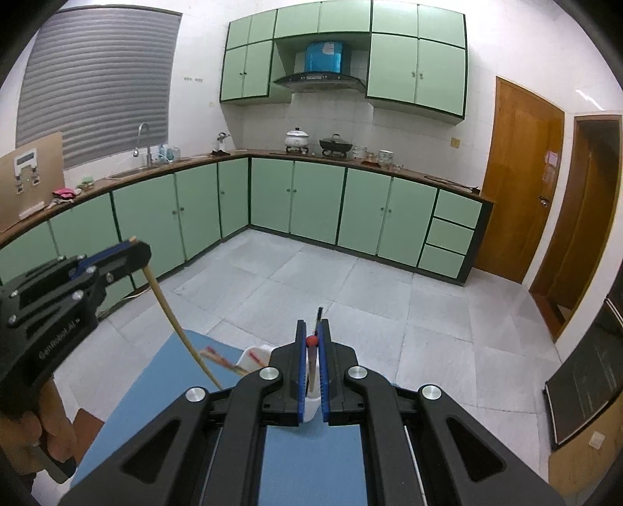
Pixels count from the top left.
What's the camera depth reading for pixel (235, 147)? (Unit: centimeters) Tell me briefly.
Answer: The depth is 250 centimeters.
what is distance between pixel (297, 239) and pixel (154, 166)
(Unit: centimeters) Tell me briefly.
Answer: The distance is about 145 centimeters.
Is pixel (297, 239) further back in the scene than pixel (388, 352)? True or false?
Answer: True.
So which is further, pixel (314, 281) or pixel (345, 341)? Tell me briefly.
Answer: pixel (314, 281)
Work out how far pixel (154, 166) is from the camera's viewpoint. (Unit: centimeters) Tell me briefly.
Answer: That's 141 centimeters.
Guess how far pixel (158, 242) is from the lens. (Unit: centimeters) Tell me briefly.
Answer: It's about 139 centimeters away.
